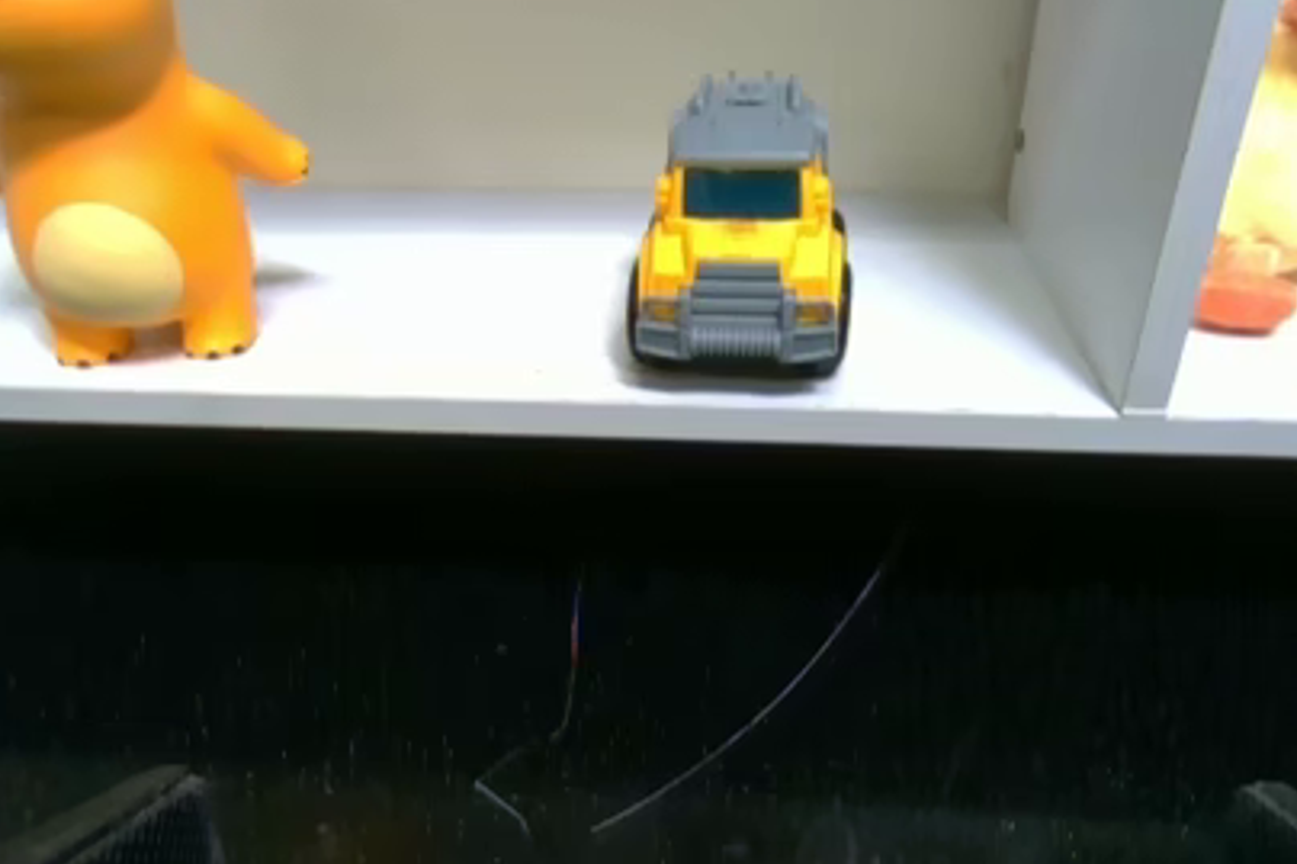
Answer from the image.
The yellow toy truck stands 0.075 metres high.
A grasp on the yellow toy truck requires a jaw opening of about 0.055 metres.
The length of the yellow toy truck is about 0.081 metres.
